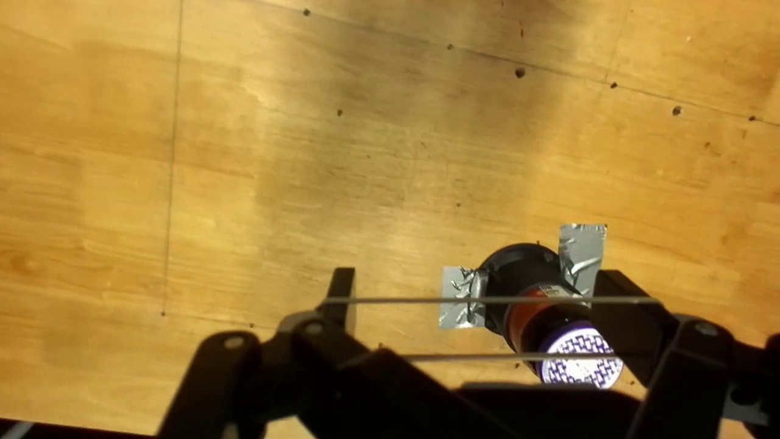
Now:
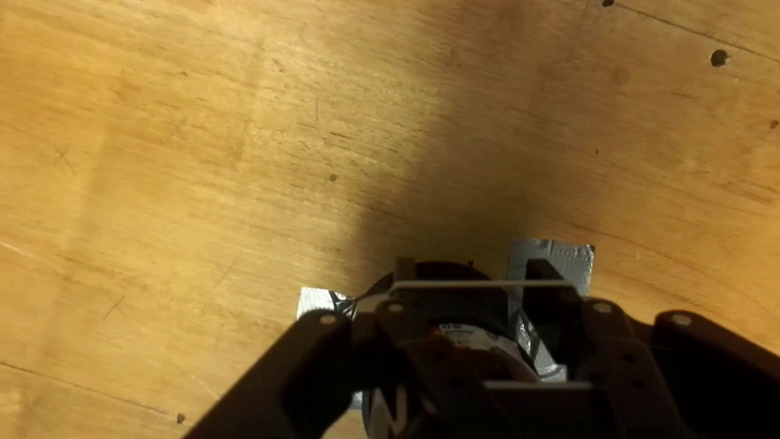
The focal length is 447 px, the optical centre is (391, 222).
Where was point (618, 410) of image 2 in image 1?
on the gripper
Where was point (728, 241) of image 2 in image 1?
[681, 212]
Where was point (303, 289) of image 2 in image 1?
[445, 268]
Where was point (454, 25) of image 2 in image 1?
[524, 109]
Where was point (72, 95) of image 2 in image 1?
[303, 175]
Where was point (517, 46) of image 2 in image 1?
[561, 117]
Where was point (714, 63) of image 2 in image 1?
[674, 114]
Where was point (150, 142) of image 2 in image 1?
[351, 197]
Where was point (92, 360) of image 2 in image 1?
hidden
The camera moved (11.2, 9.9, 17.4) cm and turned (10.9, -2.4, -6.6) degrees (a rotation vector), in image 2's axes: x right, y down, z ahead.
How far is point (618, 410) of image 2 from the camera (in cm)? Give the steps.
In image 1: it moves with the camera, so can't triangulate
Depth by eye: about 7.9 cm
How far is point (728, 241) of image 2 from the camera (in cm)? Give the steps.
In image 1: (681, 212)
Lens distortion: small
With the camera's turn undone = (681, 212) rotated by (-10.9, 2.4, 6.6) degrees = (709, 335)
Parallax in y = 335 - 241 = 94 px
Pixels from centre = 335 - 222 = 113 px
Depth = (focal length * move down - pixels from centre * move ahead) / parallax = (447 * 9.9 - 113 * 17.4) / 94 = (4425.3 - 1966.2) / 94 = 2459.1 / 94 = 26.2 cm
